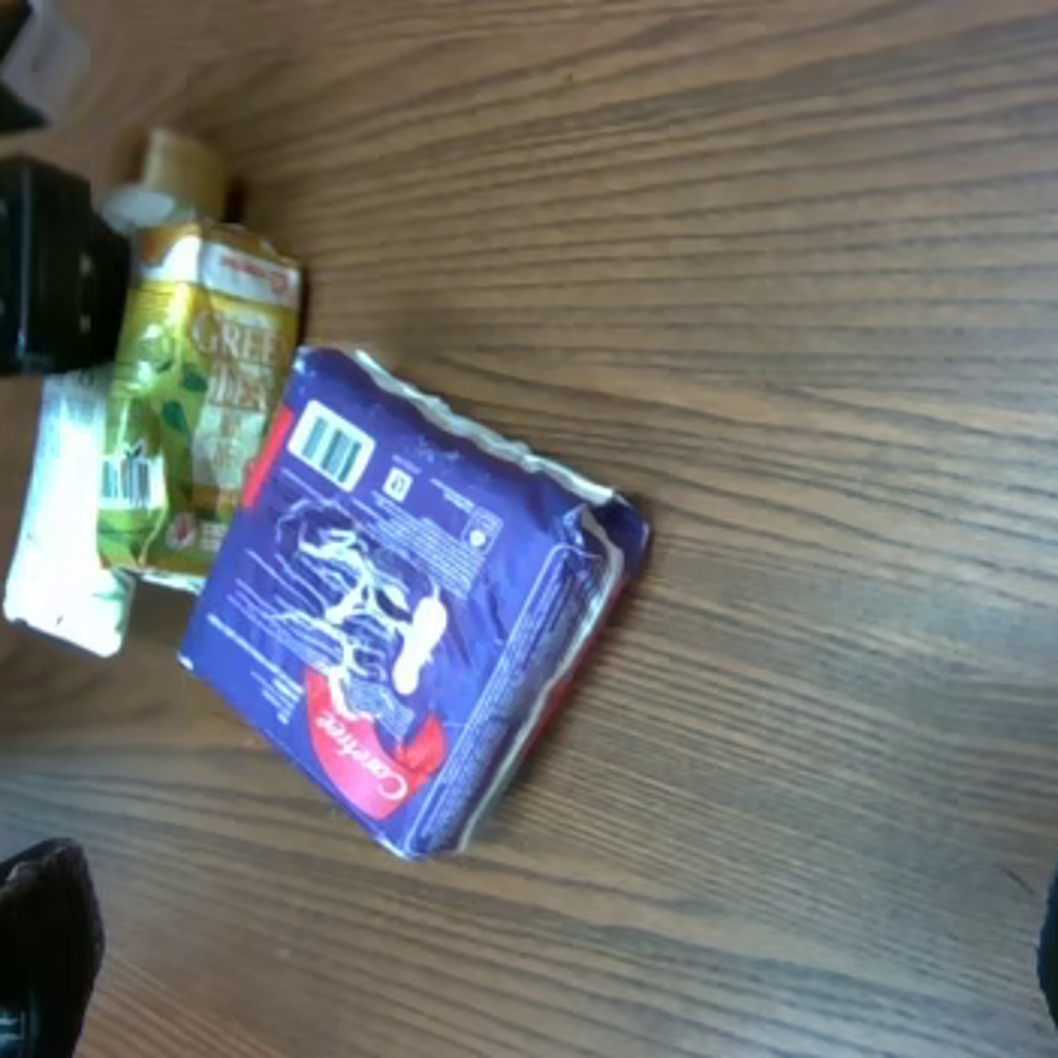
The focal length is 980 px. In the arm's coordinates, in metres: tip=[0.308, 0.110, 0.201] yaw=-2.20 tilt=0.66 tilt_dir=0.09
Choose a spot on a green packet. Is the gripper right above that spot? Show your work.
Green packet: at (206, 342)
Where the gripper would land: (903, 694)
Offset right in the image ≈ -0.241 m
Offset up in the image ≈ 0.121 m
Image right, in the arm's axes = (cos(yaw), sin(yaw)) = (cos(-2.20), sin(-2.20)) = (-0.589, -0.808)
Image up, in the arm's axes = (-sin(yaw), cos(yaw)) = (0.808, -0.589)
Move = offset right × image right + offset up × image up = -0.241 × (-0.589, -0.808) + 0.121 × (0.808, -0.589) = (0.240, 0.123) m
Goal = tip + move = (0.308, 0.110) + (0.240, 0.123) = (0.548, 0.233) m
Length of the move = √(0.240² + 0.123²) = 0.270 m
Lined up (within 0.02 m)? 0.270 ≥ 0.02, so no
